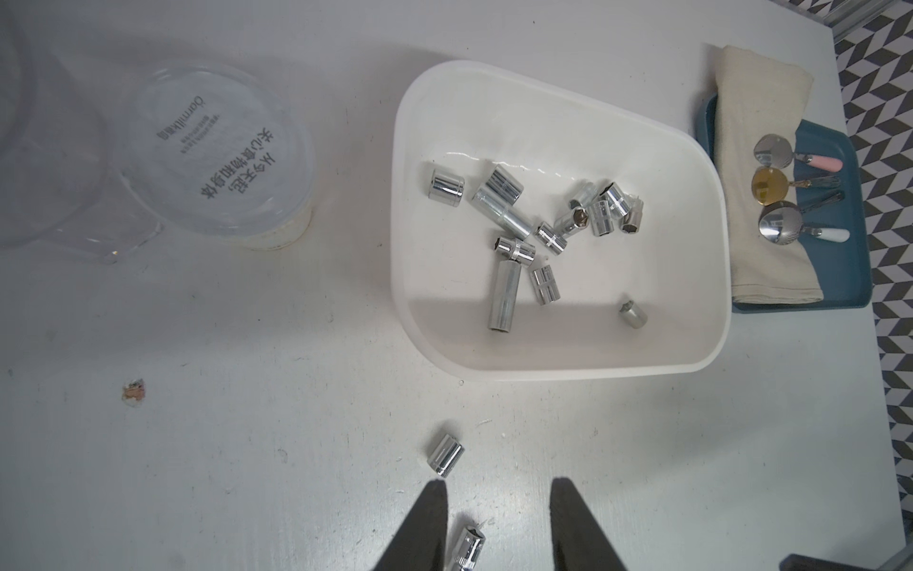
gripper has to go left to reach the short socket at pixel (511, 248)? No
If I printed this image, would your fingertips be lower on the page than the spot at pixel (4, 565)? No.
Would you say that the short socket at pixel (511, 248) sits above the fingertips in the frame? Yes.
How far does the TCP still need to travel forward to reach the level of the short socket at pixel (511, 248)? Looks like 0.178m.
